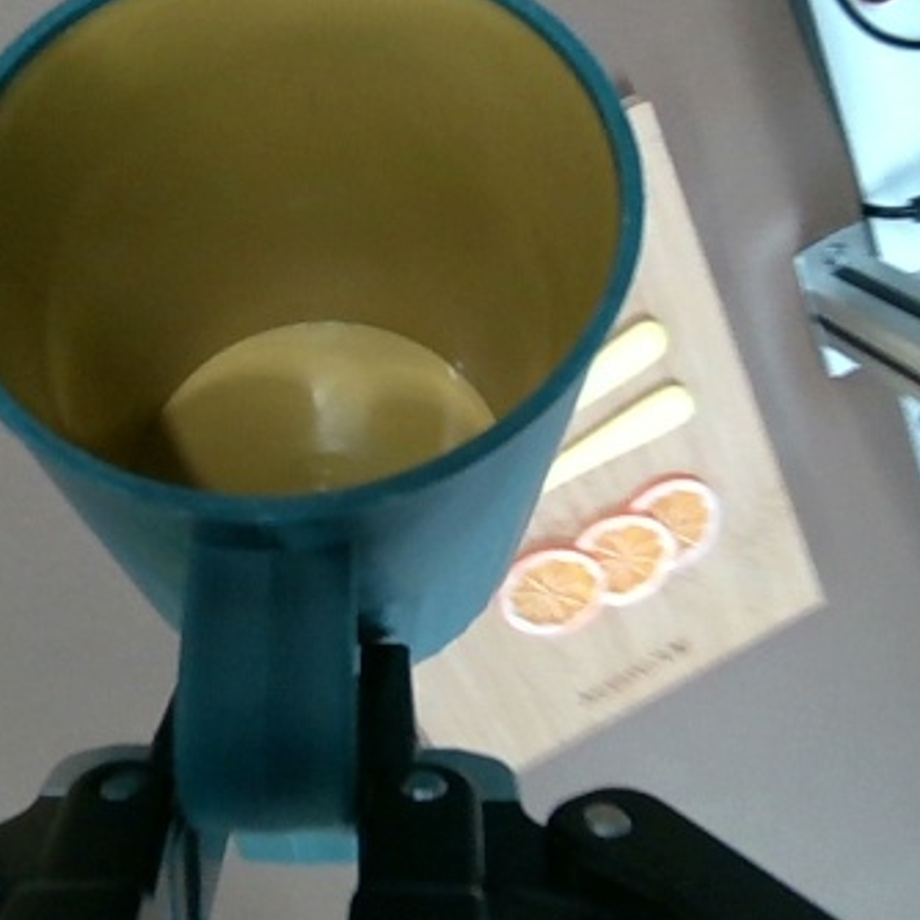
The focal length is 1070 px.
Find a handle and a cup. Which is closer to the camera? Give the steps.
Handle: pixel (265, 654), depth ≈ 11.0 cm
Cup: pixel (279, 246), depth ≈ 18.6 cm
Comparison: 11.0 < 18.6
Closer to the camera: handle
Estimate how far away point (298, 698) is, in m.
0.109
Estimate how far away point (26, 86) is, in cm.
13.2
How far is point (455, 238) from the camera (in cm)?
17.2
